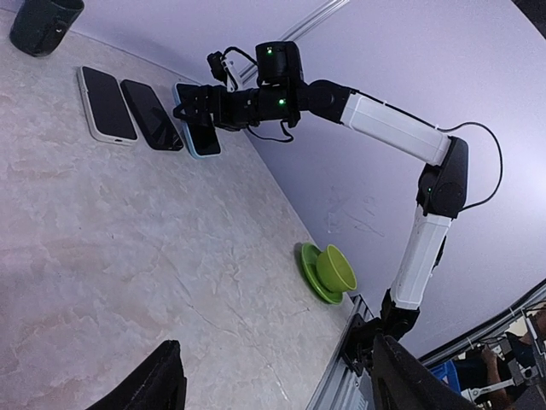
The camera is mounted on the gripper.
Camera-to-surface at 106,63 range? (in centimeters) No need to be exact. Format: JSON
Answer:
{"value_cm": 43}
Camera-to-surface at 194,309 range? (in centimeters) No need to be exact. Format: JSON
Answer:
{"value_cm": 31}
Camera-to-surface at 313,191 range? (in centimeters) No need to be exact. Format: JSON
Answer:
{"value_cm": 84}
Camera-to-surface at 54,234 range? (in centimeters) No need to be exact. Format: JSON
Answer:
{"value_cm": 22}
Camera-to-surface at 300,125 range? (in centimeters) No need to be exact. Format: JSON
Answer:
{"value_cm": 84}
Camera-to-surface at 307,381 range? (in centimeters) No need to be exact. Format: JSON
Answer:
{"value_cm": 38}
